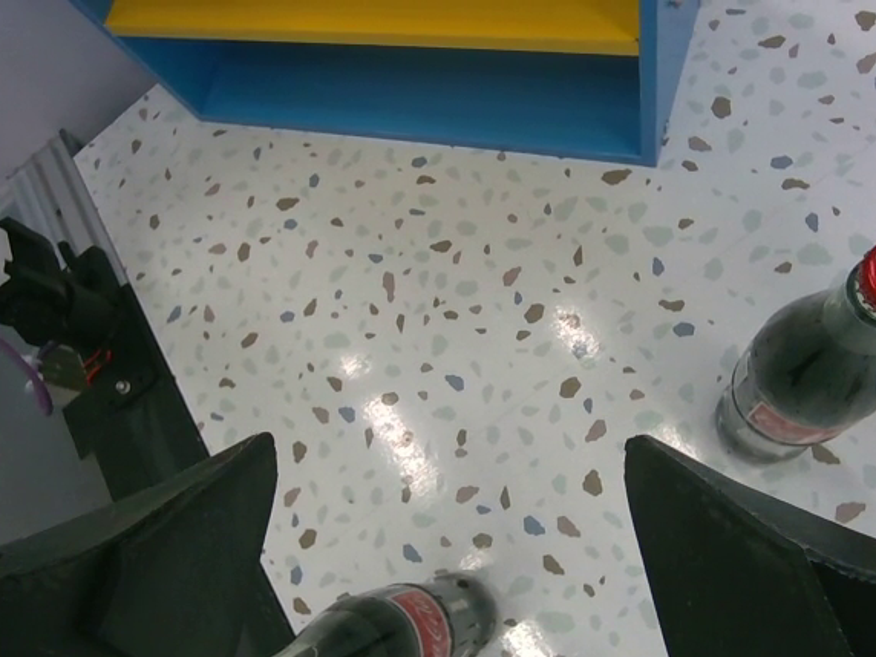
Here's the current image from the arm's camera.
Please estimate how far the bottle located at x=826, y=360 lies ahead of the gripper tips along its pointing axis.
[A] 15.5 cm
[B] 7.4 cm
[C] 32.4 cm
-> [B] 7.4 cm
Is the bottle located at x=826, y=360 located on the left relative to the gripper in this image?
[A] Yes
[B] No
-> [B] No
